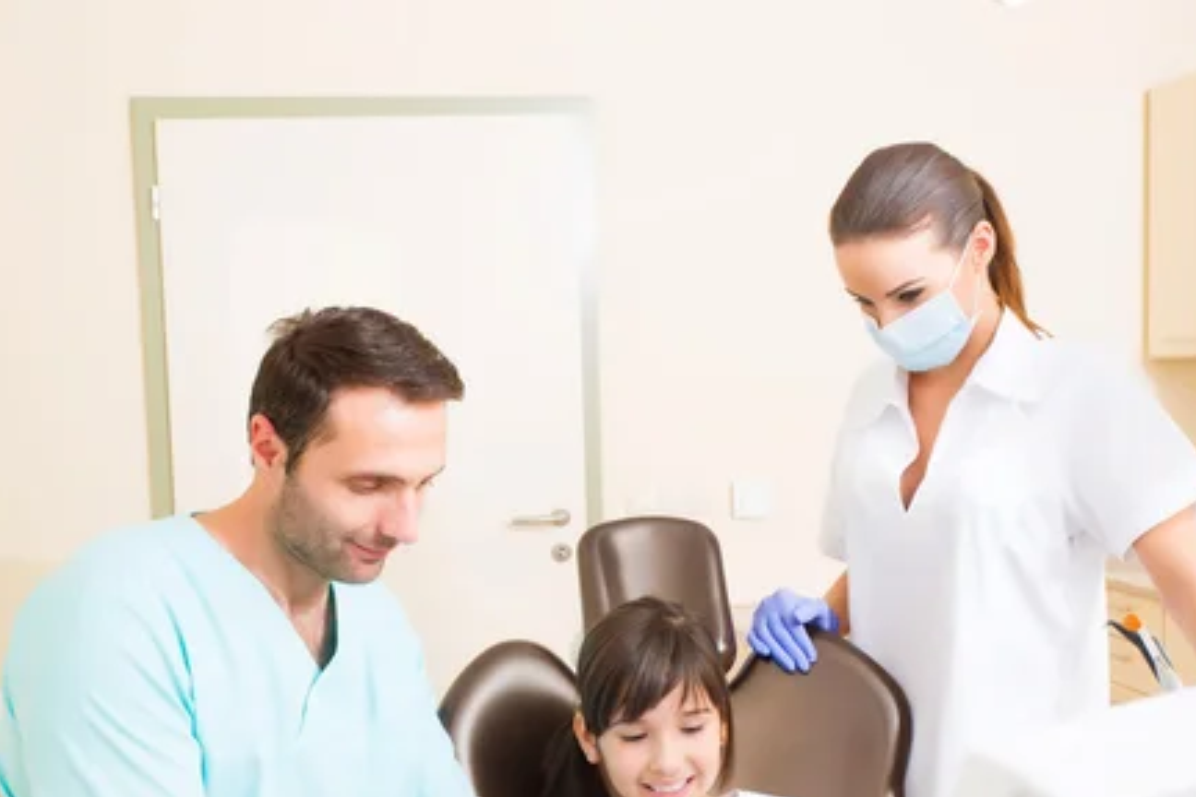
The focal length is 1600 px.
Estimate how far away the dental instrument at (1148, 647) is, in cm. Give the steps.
Edges: (1117, 618), (1177, 689)
Physical size: about 11.5 cm
Size in pixels = sqrt((1177 - 1117)^2 + (689 - 618)^2) = 93 px
Distance from the camera = focal length * physical size / size in pixels = 1600 * 11.5 / 93 = 197.8 cm
